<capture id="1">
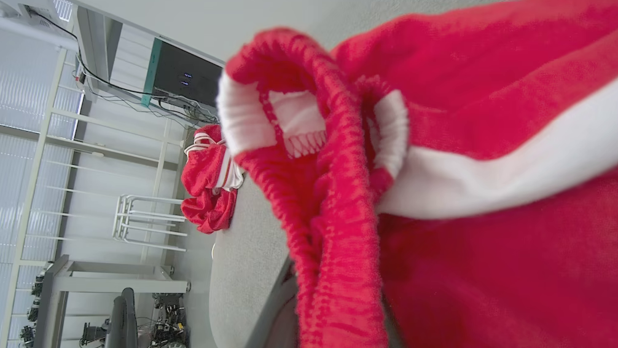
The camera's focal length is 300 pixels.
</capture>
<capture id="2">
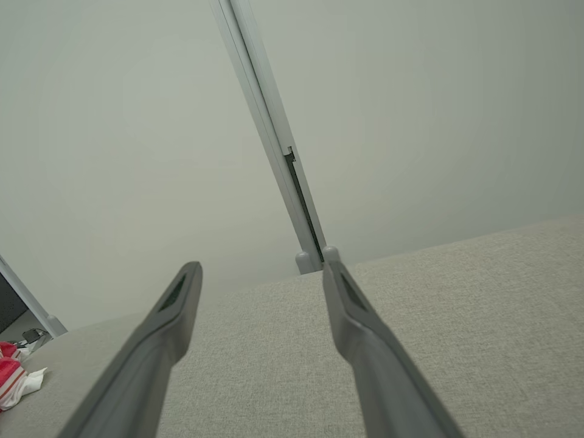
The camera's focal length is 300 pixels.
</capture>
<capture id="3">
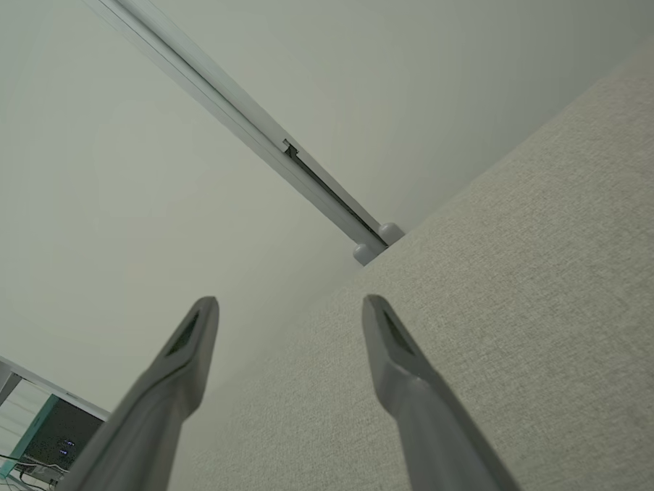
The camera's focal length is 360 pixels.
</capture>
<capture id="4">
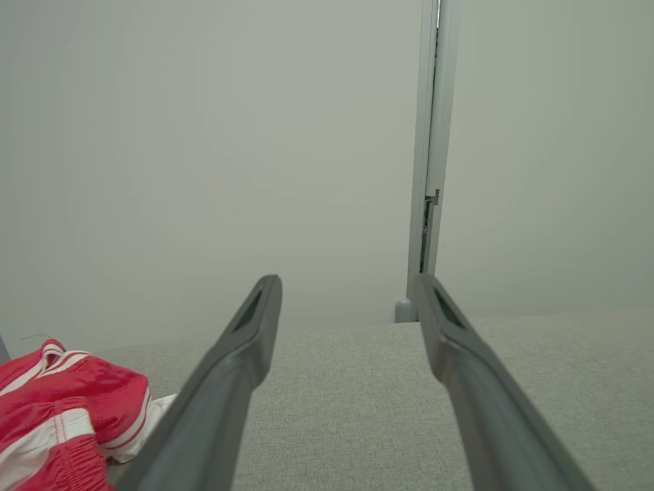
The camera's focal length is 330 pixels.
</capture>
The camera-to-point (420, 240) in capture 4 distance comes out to 0.7 m.
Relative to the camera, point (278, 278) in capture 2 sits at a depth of 0.8 m.
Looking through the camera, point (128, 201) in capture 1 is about 2.3 m away.
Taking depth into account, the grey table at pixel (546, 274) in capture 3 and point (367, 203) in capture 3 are 0.5 m apart.
